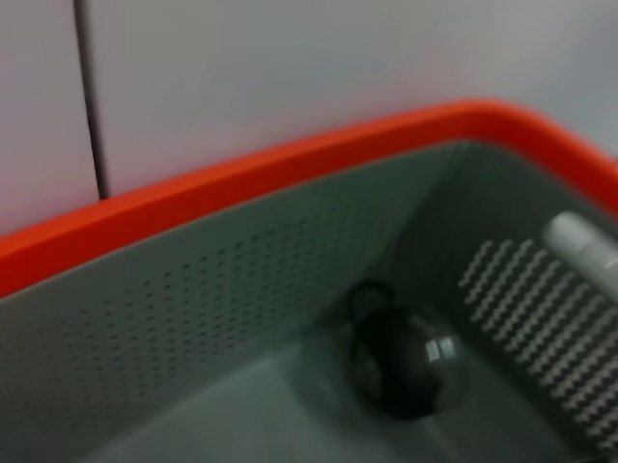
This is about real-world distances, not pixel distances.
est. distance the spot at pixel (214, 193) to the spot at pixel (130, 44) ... 76 mm
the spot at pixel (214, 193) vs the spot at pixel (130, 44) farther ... the spot at pixel (214, 193)
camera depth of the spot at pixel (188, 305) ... 308 mm
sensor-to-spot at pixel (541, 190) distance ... 340 mm
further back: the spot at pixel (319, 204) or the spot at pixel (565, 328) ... the spot at pixel (565, 328)
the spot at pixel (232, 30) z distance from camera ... 225 mm
